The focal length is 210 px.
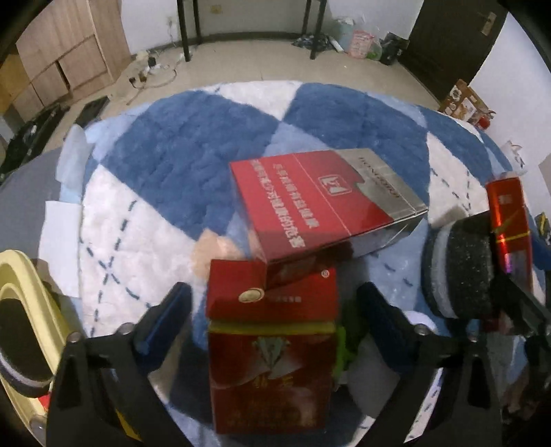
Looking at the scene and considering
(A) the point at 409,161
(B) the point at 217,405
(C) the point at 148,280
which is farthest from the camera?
(A) the point at 409,161

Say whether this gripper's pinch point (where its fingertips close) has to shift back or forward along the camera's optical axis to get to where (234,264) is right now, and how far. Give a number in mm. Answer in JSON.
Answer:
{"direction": "back", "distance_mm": 36}

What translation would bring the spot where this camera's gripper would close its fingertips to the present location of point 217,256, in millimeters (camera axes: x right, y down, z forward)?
(-28, -20, -22)

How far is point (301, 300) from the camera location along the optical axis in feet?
0.284

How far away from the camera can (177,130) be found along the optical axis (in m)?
0.132

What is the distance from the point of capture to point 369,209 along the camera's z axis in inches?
3.42

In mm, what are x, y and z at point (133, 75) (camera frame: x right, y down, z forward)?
(-891, -980, 878)

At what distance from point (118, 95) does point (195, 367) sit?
4.592 feet

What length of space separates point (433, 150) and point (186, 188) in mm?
216

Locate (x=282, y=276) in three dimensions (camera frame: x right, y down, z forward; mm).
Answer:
(4, 18, 81)

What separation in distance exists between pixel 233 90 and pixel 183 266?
0.460ft

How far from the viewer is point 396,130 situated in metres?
0.150

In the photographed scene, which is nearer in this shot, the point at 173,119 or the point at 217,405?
the point at 217,405

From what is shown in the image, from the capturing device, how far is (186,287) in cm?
9.6

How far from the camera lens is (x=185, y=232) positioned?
111 mm

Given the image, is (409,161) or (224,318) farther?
(409,161)

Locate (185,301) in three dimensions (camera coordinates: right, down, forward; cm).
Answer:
(-4.2, 3.5, 9.4)

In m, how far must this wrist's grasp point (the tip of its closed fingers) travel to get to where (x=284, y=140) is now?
0.094

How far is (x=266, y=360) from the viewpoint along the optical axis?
7.6 centimetres

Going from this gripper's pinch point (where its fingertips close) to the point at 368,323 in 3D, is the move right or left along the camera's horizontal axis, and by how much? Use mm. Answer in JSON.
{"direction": "right", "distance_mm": 48}

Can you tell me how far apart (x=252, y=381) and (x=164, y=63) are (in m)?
1.574

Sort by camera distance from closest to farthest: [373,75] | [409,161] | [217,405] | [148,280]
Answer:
[217,405], [148,280], [409,161], [373,75]

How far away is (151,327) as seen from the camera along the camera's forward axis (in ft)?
0.217

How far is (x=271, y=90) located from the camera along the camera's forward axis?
14.9 cm

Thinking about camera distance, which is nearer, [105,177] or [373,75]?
[105,177]

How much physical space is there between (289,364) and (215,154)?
0.406 ft

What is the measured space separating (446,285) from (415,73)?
2.049 metres
